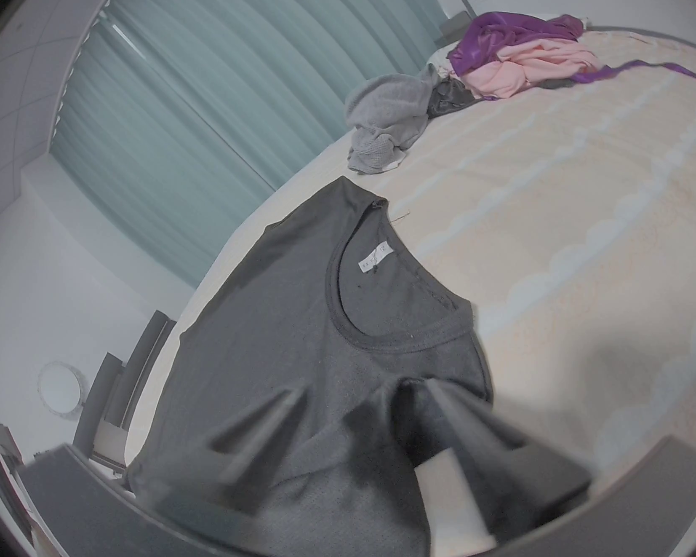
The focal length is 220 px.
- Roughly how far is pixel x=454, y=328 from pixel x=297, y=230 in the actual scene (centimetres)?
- roughly 27.0 centimeters
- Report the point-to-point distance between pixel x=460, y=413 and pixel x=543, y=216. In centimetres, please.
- roughly 12.4 centimeters
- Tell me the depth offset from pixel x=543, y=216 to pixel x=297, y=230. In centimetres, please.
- roughly 21.6 centimeters
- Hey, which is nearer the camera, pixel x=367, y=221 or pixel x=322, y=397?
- pixel x=322, y=397
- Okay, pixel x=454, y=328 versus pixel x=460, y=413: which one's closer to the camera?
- pixel x=460, y=413
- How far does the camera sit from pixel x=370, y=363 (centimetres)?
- roughly 12.7 centimeters
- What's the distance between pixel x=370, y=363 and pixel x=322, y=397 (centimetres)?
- roughly 3.9 centimeters
